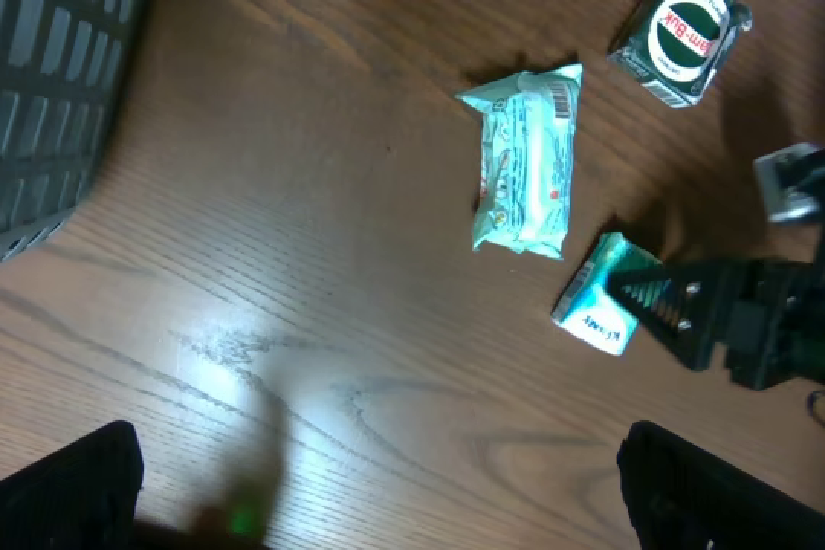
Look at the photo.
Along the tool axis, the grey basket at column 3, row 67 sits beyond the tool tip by 0.112 metres.
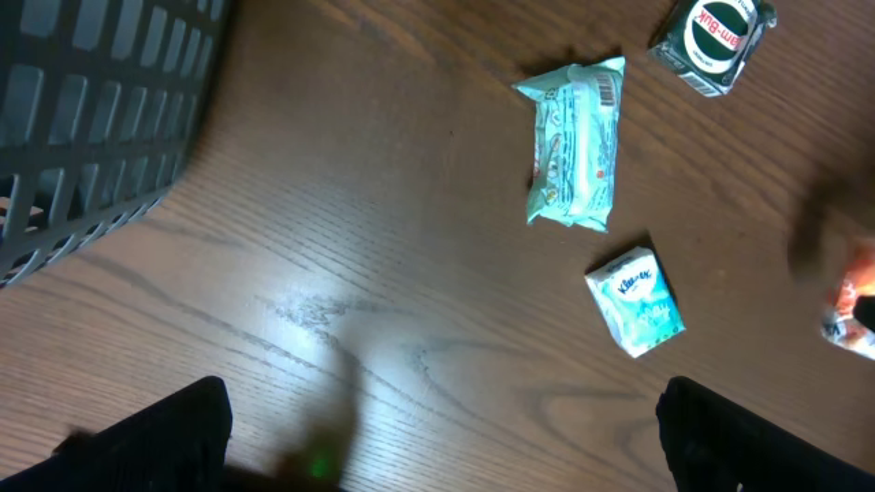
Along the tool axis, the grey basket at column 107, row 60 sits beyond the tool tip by 0.112 metres.
